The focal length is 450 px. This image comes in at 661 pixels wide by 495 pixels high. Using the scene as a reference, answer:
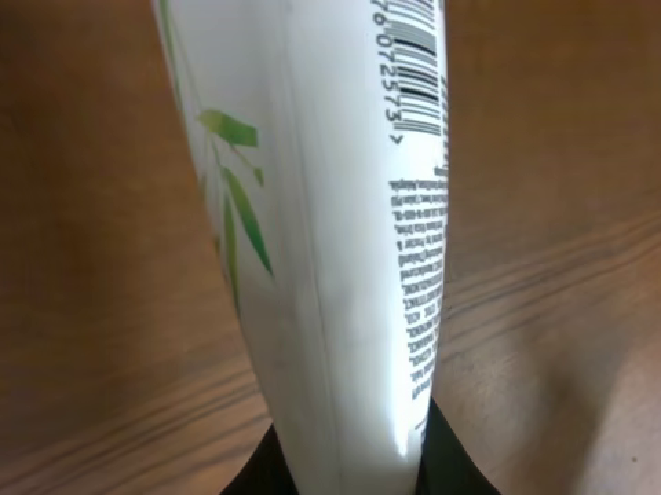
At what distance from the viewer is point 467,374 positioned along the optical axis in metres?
0.225

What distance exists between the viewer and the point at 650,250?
0.985 feet

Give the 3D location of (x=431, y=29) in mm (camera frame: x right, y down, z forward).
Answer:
(15, -32, 65)

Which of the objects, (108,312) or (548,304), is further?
(548,304)

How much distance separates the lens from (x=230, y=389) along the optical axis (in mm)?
174

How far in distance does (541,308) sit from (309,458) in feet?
0.738

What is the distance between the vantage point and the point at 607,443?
0.278m

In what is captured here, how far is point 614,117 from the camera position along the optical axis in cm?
28.2

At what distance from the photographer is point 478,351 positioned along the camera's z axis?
228 millimetres

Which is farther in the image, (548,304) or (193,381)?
(548,304)

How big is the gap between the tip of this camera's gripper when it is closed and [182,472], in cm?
10.5

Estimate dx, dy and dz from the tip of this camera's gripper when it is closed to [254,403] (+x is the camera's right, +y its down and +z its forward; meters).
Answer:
(-0.036, 0.028, 0.083)

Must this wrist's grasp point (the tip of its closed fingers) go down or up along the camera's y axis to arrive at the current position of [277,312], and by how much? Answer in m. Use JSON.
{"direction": "up", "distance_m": 0.025}

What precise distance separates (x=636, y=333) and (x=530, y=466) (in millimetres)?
127

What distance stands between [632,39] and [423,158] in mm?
328

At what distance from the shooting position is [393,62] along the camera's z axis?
0.060 meters

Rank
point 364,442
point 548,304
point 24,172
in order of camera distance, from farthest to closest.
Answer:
point 548,304, point 24,172, point 364,442

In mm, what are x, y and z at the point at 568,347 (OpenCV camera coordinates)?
(144, 61, 260)

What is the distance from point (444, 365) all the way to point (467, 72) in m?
0.150

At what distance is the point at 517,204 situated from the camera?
0.241 m

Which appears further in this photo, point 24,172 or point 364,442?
point 24,172

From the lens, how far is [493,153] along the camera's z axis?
0.766 ft

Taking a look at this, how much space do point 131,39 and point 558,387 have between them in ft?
0.902

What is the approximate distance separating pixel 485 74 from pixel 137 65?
16.8 cm

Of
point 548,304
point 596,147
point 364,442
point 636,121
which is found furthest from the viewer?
point 636,121

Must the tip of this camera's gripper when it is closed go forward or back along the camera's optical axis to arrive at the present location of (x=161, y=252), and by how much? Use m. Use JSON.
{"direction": "forward", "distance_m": 0.069}

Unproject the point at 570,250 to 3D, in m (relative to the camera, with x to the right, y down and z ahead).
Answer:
(0.146, 0.002, 0.260)
